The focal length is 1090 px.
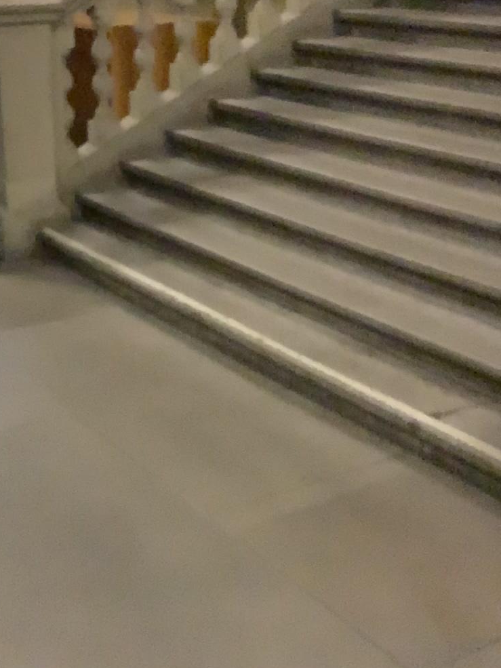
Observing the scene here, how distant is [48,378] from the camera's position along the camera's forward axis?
4.27 m

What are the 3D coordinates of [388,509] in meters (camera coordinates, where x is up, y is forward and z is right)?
(-0.54, 3.37, 0.42)

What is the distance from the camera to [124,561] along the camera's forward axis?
3.05m

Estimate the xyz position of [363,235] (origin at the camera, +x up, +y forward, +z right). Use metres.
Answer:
(0.42, 4.71, 0.48)

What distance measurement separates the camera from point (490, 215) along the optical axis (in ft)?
14.4

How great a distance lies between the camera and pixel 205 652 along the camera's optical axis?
2.67 m

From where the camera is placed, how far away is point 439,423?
145 inches

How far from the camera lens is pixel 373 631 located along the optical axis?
2774 mm

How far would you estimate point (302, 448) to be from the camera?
148 inches

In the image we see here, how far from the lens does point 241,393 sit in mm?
4183

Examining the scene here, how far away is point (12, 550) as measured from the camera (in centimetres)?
307

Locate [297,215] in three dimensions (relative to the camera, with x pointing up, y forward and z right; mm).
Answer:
(537, 4976, 209)
